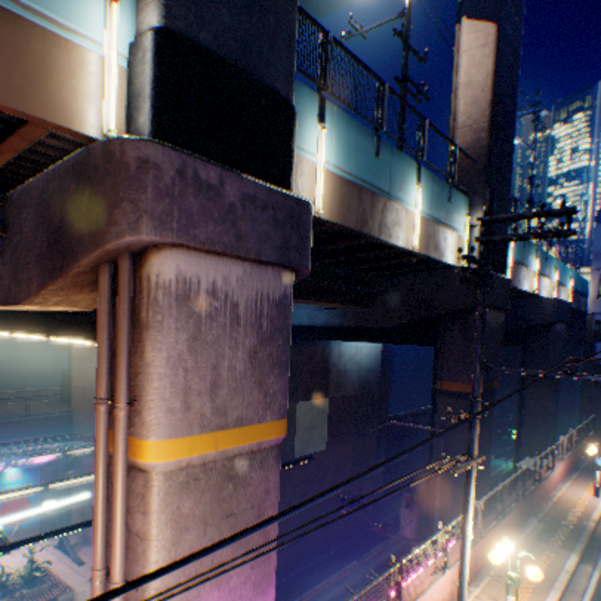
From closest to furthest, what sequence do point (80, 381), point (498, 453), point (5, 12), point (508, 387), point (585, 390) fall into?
point (5, 12) → point (80, 381) → point (585, 390) → point (498, 453) → point (508, 387)

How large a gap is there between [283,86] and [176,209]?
3545mm

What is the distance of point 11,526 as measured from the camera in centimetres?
2355

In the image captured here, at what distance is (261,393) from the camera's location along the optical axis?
8246 millimetres

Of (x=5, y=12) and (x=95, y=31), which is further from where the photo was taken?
(x=95, y=31)

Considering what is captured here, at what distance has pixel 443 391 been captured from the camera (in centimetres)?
1814

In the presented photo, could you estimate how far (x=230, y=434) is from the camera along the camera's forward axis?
7.62 m

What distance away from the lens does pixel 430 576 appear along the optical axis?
35.8ft

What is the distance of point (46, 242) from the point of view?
7.51m

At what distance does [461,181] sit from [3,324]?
52.5ft

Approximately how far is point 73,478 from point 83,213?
13321 mm

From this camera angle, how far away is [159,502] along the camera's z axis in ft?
21.7

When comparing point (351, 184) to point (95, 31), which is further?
point (351, 184)

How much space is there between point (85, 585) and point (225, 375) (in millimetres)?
20408

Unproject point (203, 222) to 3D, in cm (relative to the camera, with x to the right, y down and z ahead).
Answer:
(-147, -112, 716)

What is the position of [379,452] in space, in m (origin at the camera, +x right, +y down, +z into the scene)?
(6.14, 12.11, 36.68)

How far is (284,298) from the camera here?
8804 millimetres

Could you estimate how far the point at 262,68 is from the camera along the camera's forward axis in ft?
27.8

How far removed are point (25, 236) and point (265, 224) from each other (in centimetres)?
412

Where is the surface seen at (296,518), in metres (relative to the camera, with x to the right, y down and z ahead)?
(-0.25, 11.98, 24.62)

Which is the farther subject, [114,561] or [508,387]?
[508,387]

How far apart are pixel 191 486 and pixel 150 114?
215 inches

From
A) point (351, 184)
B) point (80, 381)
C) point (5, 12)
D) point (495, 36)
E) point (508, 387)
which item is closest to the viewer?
point (5, 12)
